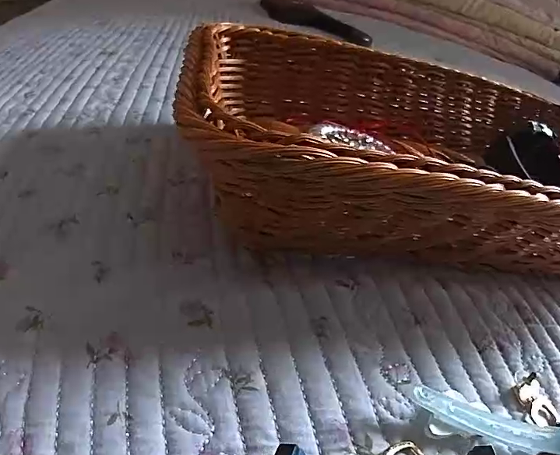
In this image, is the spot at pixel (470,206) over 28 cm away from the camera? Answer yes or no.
No
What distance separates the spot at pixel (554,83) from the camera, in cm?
It's roughly 121.6 cm from the lens.
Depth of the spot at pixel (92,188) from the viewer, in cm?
The spot at pixel (92,188) sits about 22.4 cm away.
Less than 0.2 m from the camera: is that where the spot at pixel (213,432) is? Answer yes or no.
Yes
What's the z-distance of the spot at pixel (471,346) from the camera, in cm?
It's roughly 17.7 cm from the lens.
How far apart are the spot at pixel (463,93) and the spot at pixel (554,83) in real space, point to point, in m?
1.157 m or so.
